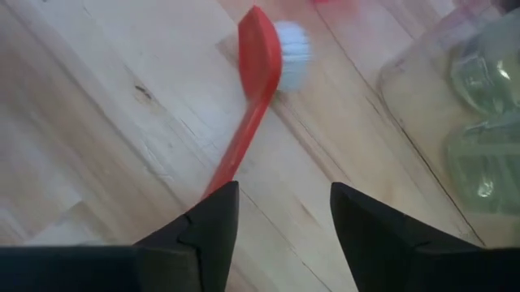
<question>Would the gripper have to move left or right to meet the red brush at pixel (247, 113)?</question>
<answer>left</answer>
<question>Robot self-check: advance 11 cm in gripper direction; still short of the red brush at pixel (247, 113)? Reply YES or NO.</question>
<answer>NO</answer>
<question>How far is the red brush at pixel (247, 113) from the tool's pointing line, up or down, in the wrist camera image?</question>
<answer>2.0 cm up</answer>
